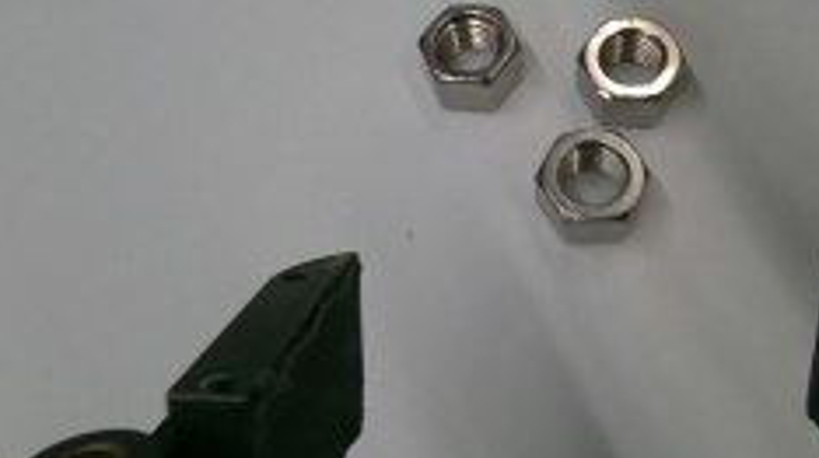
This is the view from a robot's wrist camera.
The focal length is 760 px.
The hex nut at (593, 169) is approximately 2.2 cm in width.
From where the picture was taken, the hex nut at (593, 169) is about 16.9 cm away.
